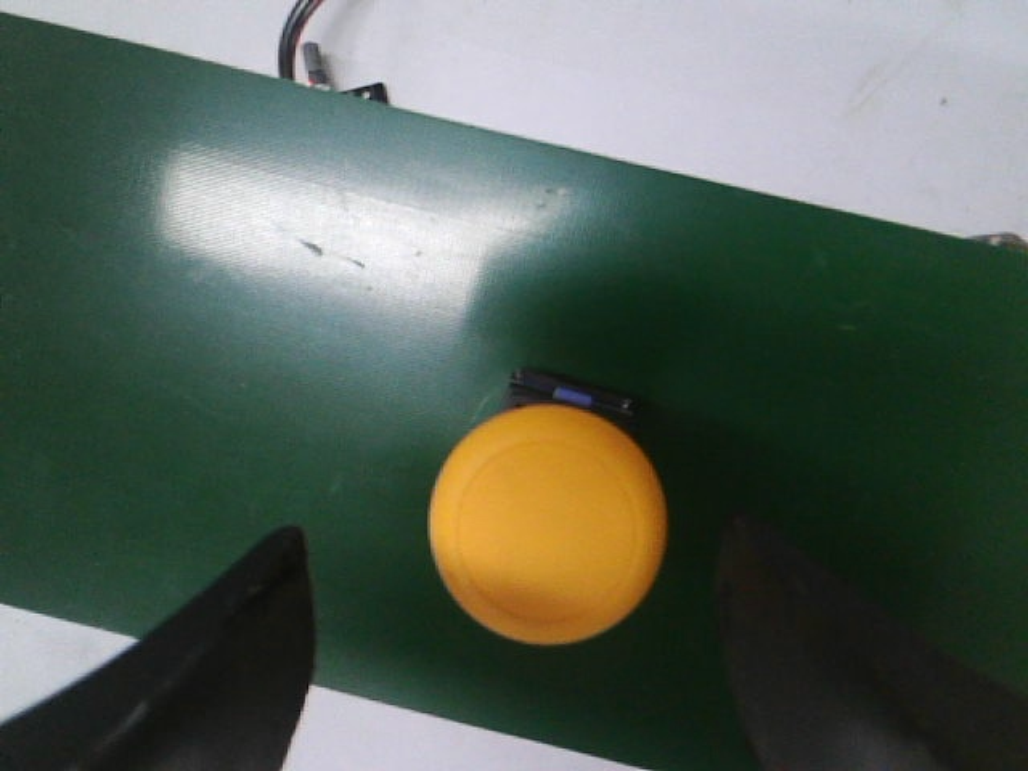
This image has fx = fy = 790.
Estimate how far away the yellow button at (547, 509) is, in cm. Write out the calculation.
Real size ~ 3.8 cm
Edge pixels: (547, 405), (547, 643)
Apparent size = 643 - 405 = 238 px
Depth = focal length * real size / apparent size = 790 * 3.8 / 238 = 12.6 cm
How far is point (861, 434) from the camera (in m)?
0.195
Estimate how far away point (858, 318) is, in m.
0.194
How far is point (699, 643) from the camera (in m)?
0.200
